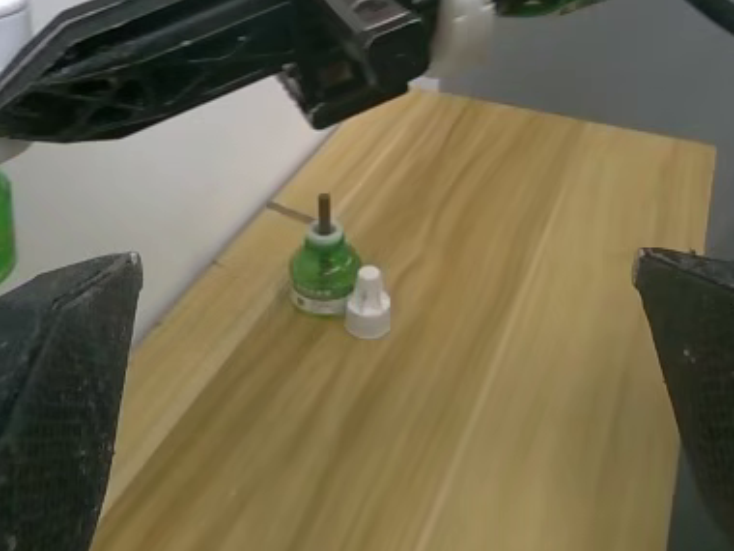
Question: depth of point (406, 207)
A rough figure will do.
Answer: 22 in

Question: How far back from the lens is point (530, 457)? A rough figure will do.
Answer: 16 in

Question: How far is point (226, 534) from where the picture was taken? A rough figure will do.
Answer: 15 in

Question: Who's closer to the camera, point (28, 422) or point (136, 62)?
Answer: point (28, 422)

